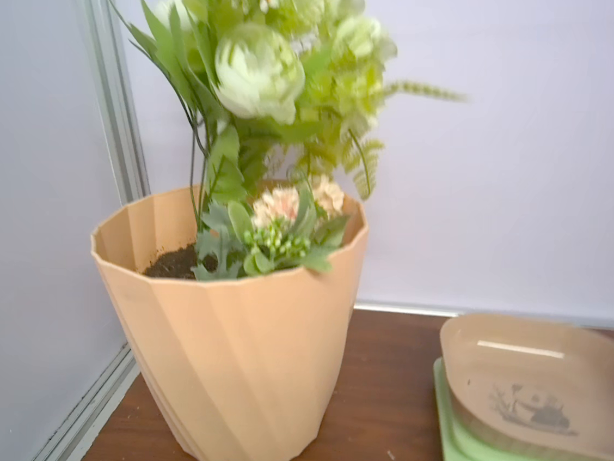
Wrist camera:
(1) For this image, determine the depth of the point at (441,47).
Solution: 42.6 centimetres
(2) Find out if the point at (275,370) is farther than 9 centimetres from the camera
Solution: yes
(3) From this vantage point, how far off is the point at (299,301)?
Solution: 20.5 centimetres
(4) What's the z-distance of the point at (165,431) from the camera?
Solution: 30.5 centimetres
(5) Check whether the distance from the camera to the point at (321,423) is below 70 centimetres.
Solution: yes
